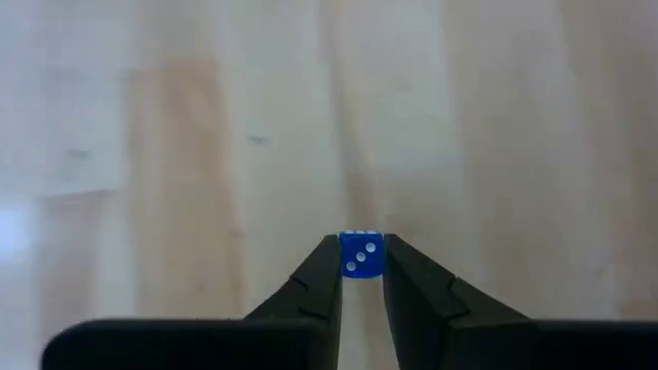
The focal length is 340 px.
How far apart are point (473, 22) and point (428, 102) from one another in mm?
37

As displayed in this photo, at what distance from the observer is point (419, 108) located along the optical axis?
0.427 ft

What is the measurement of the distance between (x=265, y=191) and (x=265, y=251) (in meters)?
0.023

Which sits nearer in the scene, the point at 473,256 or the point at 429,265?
the point at 429,265

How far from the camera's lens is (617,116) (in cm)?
12.3

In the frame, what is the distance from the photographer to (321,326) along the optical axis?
0.053 m

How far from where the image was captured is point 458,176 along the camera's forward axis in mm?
127

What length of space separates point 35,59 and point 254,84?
9.8cm

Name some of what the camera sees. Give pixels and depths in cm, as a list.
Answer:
- small blue die (360, 256): 10.2 cm

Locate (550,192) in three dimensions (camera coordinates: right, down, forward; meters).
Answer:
(0.082, 0.003, 0.123)

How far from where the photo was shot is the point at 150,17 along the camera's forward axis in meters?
0.143

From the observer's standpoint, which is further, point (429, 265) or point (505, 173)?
point (505, 173)

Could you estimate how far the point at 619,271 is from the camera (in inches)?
4.69

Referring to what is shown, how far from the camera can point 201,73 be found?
13.9cm

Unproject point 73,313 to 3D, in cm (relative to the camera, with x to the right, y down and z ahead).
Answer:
(-10.3, 5.2, 13.5)

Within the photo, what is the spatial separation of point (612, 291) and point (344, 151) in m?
0.110

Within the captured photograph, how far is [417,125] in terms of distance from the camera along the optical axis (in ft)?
0.425

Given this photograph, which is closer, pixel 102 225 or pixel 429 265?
pixel 429 265
